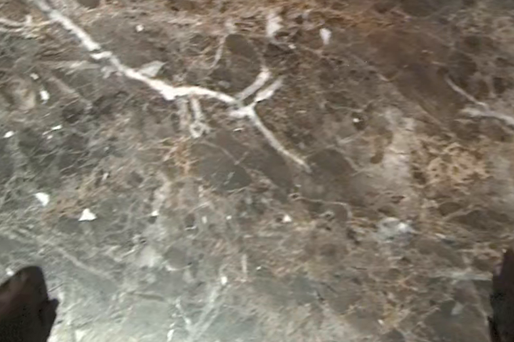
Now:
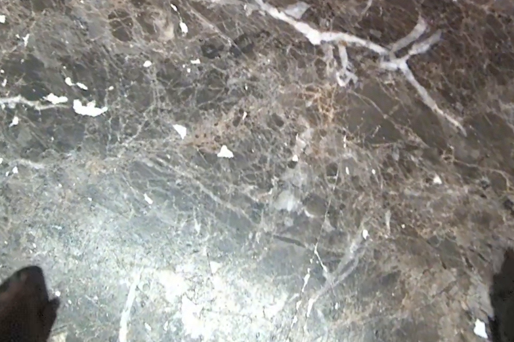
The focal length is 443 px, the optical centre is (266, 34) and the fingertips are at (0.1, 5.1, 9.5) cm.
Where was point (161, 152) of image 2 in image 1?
[23, 223]
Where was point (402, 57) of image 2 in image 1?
[249, 104]
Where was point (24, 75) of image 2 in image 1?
out of view
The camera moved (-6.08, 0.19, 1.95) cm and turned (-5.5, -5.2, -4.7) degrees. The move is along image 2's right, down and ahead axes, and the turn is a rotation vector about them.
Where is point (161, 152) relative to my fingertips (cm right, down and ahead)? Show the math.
Same point in image 1: (23, 223)
Lens distortion: small
Corrected for the turn = (23, 223) rotated by (5.5, 5.2, 4.7) degrees = (68, 150)
Disparity in x = 68 - 161 = -93 px
Pixels from centre = 68 - 266 = -198 px
Depth = (focal length * move right - pixels from centre * move ahead) / disparity = (443 * (-6.08) - (-198) * 1.95) / (-93) = (-2693.44 - (-386.1)) / (-93) = -2307.34 / (-93) = 24.8 cm
Right of the camera: about -5.9 cm
Down from the camera: about 6.2 cm
From the fingertips = (right, down, depth) - fingertips = (-5.9, 6.2, 24.8) - (0.1, 5.1, 9.5) = (-6.0, 1.1, 15.3) cm
Would the fingertips close on that exact spot? no
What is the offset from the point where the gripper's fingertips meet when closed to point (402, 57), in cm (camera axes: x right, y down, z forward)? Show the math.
Same point in image 1: (249, 104)
Lens distortion: small
Corrected for the turn = (249, 104) rotated by (5.5, 5.2, 4.7) degrees = (285, 61)
Disparity in x = 285 - 402 = -117 px
Pixels from centre = 285 - 266 = 19 px
Depth = (focal length * move right - pixels from centre * move ahead) / disparity = (443 * (-6.08) - 19 * 1.95) / (-117) = (-2693.44 - 37.05) / (-117) = -2730.49 / (-117) = 23.3 cm
Right of the camera = (x - centre x) * depth / focal length = (402 - 266) * 23.3 / 443 = 7.2 cm
Down from the camera = (y - centre y) * depth / focal length = (57 - 34) * 23.3 / 443 = 1.2 cm
From the fingertips = (right, down, depth) - fingertips = (7.2, 1.2, 23.3) - (0.1, 5.1, 9.5) = (7.1, -3.9, 13.8) cm
Would the fingertips close on that exact spot? no
